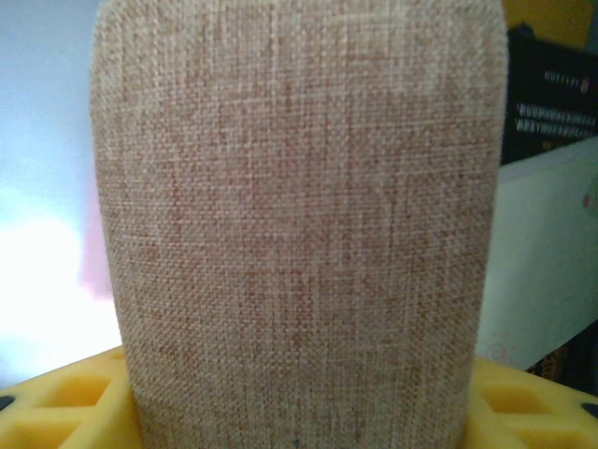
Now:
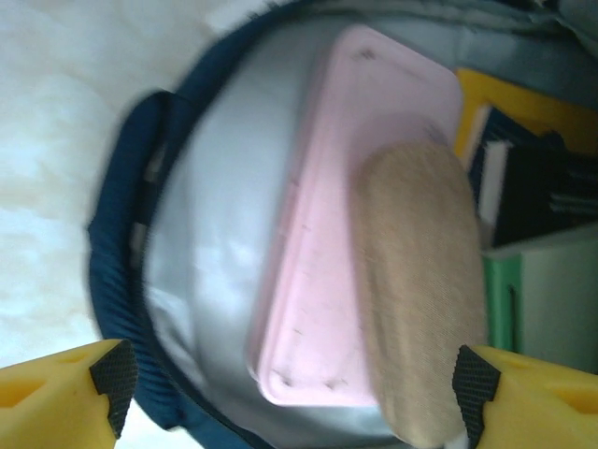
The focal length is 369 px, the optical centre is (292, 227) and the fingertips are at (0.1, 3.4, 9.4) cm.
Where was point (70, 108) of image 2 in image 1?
out of view
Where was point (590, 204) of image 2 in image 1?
[569, 121]
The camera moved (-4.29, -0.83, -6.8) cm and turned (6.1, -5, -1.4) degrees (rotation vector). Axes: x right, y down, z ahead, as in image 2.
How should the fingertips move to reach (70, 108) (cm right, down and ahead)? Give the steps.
Same point in image 1: out of view, so can't triangulate
Depth ≈ 19.1 cm
Right of the camera ≈ -11.7 cm
Down from the camera ≈ -6.3 cm
Offset = (right, down, depth) − fingertips = (-11.7, -6.3, 19.1) − (0.1, 3.4, 9.4) = (-11.8, -9.7, 9.7) cm
Would closing now pinch that exact spot? no
